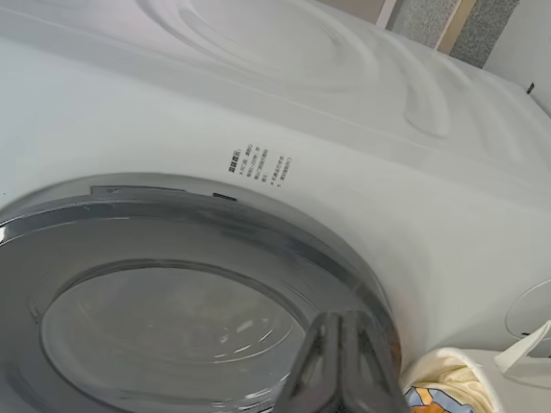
[request] Give me the depth of the surface at 532,79. No need to be exact.
[reply] 82 cm.
[request] Give me the depth of the surface at 401,271. No need to be exact.
[reply] 48 cm.
[request] Give me the depth of the surface at 146,214. No need to be exact.
[reply] 40 cm.
[request] Give me the depth of the surface at 490,109. No need to be exact.
[reply] 64 cm.
[request] Give me the depth of the surface at 419,12. No need to be exact.
[reply] 111 cm.
[request] Give me the depth of the surface at 76,189. No need to be exact.
[reply] 42 cm.
[request] What depth would a depth sensor at the camera report for the surface at 113,207? No need to be exact.
[reply] 40 cm.
[request] What distance separates the surface at 146,214 from the surface at 419,12? No need to be exact.
[reply] 95 cm.
